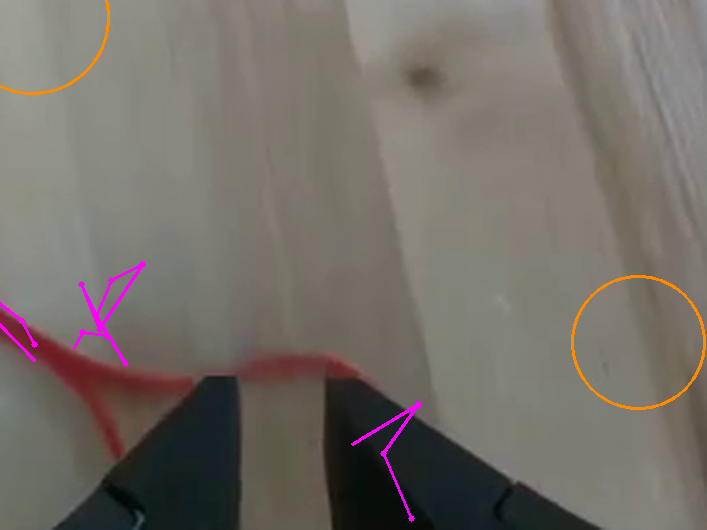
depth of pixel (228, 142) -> 123 mm
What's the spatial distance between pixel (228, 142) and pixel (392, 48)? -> 29 mm
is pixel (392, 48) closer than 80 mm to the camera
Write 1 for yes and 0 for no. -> 0
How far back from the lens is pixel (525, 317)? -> 131 mm
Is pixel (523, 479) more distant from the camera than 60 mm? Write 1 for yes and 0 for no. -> 1
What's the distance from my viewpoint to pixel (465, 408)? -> 127 mm
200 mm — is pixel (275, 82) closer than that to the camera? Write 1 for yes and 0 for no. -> 1
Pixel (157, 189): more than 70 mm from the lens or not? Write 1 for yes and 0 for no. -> 1
